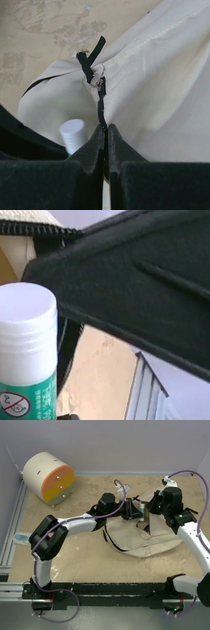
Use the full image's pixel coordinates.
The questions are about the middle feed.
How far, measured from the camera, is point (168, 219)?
0.389 feet

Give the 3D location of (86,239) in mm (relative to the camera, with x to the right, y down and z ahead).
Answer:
(-6, -22, 125)

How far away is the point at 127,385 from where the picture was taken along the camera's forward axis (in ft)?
2.03

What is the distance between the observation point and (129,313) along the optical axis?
0.13 metres

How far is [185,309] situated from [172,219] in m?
0.03

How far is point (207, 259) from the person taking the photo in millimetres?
125

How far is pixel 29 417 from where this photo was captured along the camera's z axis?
11.2cm

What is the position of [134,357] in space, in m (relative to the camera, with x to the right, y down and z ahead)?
(0.045, 0.070, 0.672)

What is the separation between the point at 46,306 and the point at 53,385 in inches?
0.99

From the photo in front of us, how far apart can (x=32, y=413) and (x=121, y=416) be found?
470 mm

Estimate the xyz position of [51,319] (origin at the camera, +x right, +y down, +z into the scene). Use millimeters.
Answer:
(-13, 1, 102)

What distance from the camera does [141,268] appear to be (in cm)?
12.5

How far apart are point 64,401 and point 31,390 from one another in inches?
14.53

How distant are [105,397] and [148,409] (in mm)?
118

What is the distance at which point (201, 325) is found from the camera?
0.13m

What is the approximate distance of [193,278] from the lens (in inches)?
4.99

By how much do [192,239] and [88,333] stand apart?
1.492 feet

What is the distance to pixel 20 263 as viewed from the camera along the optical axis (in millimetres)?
128
